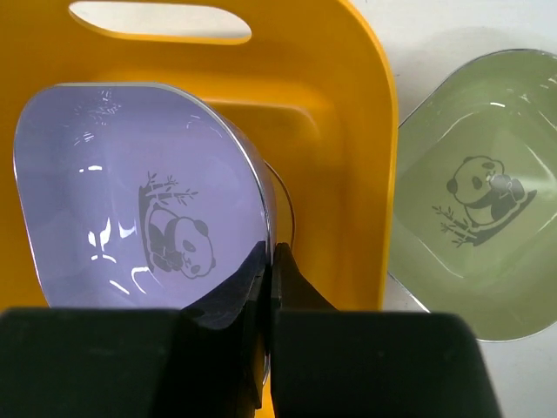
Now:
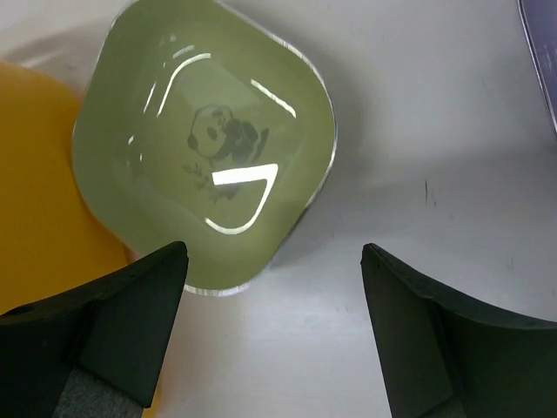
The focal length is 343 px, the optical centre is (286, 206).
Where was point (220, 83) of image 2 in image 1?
[501, 139]
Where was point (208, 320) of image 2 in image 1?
hidden
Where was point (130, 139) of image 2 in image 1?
hidden
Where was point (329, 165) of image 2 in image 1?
out of view
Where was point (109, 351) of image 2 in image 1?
on the gripper
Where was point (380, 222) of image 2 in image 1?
out of view
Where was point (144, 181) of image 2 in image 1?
hidden
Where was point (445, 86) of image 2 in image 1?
out of view
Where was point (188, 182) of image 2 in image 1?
[434, 223]
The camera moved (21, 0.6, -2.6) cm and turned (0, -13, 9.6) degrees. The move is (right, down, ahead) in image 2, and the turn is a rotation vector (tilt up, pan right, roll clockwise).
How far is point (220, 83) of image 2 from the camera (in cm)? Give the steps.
In image 1: (501, 139)
Lens distortion: small
Without the rotation = (501, 139) rotated by (0, 13, -9.6) degrees = (611, 77)
Shift in x = 611 − 220 = 391 px
Pixels from centre = 611 − 286 = 325 px
Depth = (focal length × move right − pixels from centre × move ahead) ÷ shift = (343 × 21 − 325 × (-2.6)) ÷ 391 = (7203 − (-845)) ÷ 391 = 8048 ÷ 391 = 20.6 cm
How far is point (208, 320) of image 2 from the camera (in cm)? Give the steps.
In image 1: hidden, so can't triangulate
Estimated depth ≈ 23.9 cm
